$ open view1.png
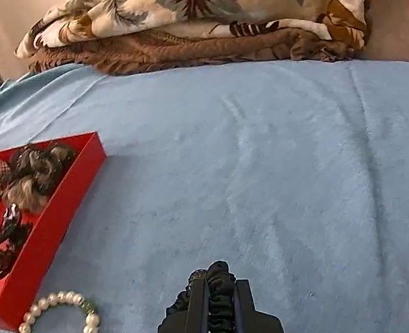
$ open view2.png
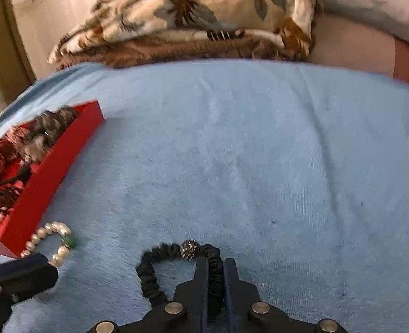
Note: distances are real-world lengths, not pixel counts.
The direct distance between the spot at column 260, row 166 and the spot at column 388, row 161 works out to 149 millimeters.
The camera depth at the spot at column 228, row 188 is 175 millimeters.
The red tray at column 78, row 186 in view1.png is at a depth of 303 millimeters.
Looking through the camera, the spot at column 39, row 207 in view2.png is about 171 millimeters away.
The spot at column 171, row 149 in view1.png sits 348 millimeters from the camera.
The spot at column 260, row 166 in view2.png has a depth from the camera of 191 millimeters.
